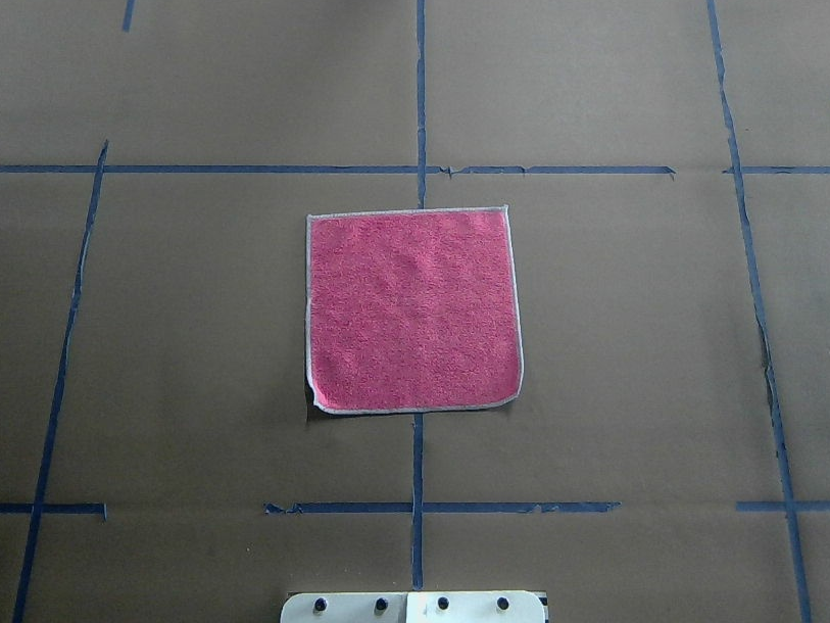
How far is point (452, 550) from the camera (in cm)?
74.0
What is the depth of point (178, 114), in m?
0.923
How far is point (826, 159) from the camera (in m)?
0.902
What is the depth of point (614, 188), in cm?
89.0
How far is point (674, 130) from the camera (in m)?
0.926
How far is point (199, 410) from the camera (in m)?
0.790
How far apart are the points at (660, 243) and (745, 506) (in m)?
0.305
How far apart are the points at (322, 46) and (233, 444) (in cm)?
52.7
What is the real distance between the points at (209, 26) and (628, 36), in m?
0.570
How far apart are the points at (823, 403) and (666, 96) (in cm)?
42.1
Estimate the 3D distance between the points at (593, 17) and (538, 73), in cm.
12.3
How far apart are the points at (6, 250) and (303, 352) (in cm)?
38.3
